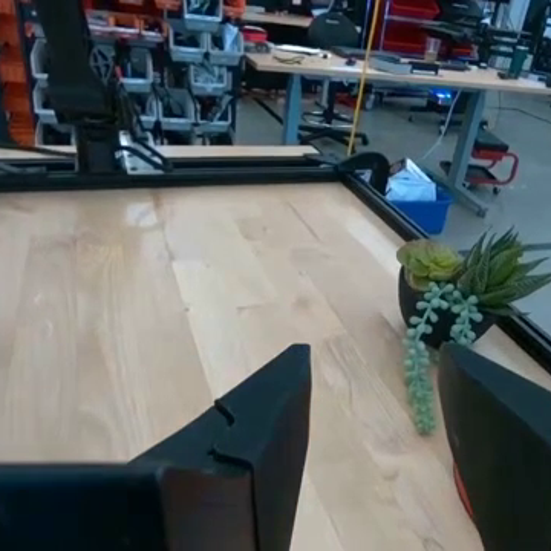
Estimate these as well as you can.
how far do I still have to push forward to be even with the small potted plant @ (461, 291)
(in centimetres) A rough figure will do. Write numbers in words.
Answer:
Twenty-nine centimetres
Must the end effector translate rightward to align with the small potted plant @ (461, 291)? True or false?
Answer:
True
